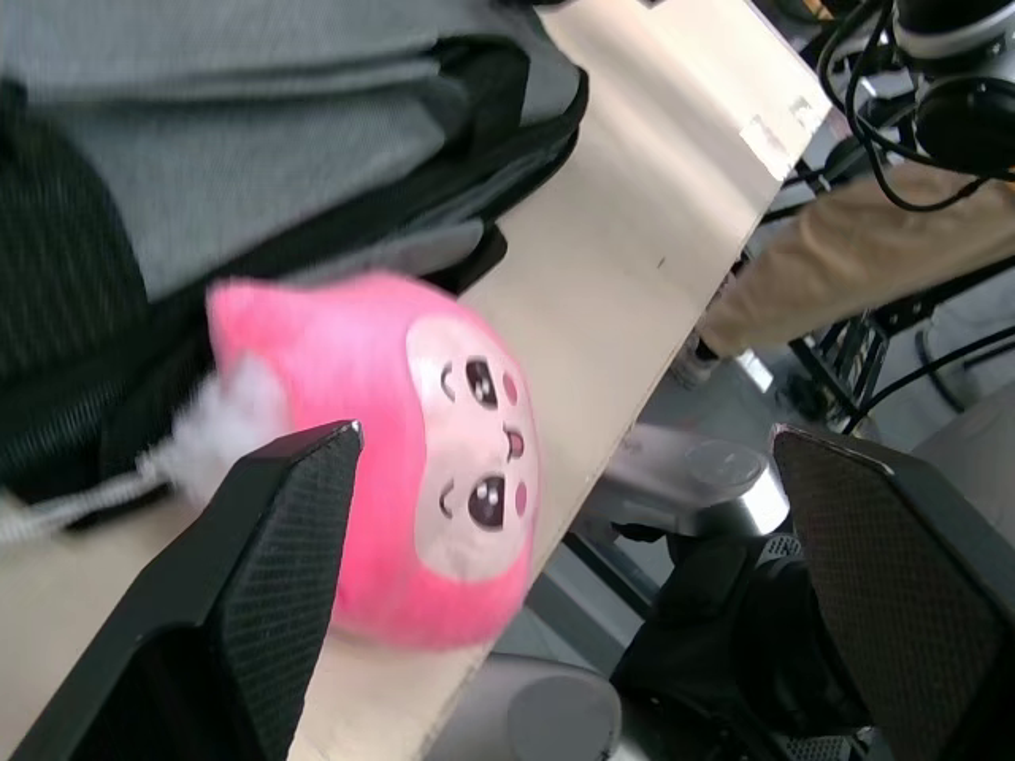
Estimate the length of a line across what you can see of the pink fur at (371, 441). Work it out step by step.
Physical span ~ 9.2 cm
Endpoints: (346, 282), (404, 644)
Span in the image = sqrt((404 - 346)**2 + (644 - 282)**2) = 367 px
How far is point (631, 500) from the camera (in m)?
0.540
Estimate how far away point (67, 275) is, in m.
0.127
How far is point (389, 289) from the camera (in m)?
0.170
